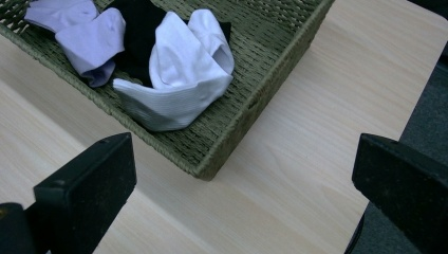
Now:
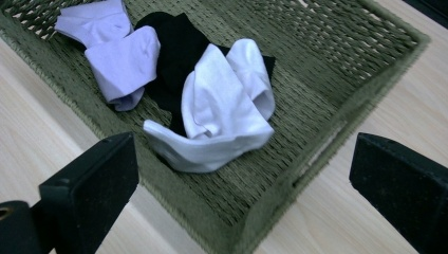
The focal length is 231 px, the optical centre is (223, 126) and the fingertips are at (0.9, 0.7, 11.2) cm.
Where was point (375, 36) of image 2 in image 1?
out of view
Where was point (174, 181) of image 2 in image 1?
[151, 139]
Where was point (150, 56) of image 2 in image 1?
[116, 31]
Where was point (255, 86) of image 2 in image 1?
[212, 43]
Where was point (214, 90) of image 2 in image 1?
[175, 46]
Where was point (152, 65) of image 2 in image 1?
[119, 38]
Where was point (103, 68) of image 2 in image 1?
[73, 47]
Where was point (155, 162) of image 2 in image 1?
[132, 124]
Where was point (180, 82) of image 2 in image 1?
[147, 53]
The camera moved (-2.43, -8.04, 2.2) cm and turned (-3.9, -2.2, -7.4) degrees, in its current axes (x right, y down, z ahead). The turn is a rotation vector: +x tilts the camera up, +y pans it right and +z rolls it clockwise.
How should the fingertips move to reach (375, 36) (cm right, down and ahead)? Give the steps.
In image 1: out of view, so can't triangulate
Depth ≈ 23.3 cm
Right of the camera ≈ 15.5 cm
Down from the camera ≈ -9.2 cm
Offset = (right, down, depth) - fingertips = (15.5, -9.2, 23.3) - (0.9, 0.7, 11.2) = (14.6, -9.9, 12.1) cm
If I closed now, would that point be between the fingertips? no
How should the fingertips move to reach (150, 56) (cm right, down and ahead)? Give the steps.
In image 1: (116, 31)
Lens distortion: small
Without the rotation = (116, 31) rotated by (3.9, 2.2, 7.4) degrees = (138, 1)
Shift in y = 1 - 56 = -55 px
Pixels from centre = 1 - 126 = -125 px
Depth = (focal length * move down - pixels from centre * move ahead) / shift = (231 * (-8.04) - (-125) * 2.2) / (-55) = (-1857.24 - (-275)) / (-55) = -1582.24 / (-55) = 28.8 cm
Right of the camera = (x - centre x) * depth / focal length = (150 - 223) * 28.8 / 231 = -9.1 cm
Down from the camera = (y - centre y) * depth / focal length = (56 - 126) * 28.8 / 231 = -8.7 cm
Offset = (right, down, depth) - fingertips = (-9.1, -8.7, 28.8) - (0.9, 0.7, 11.2) = (-10.0, -9.4, 17.6) cm
If I closed now, would that point be between the fingertips? no
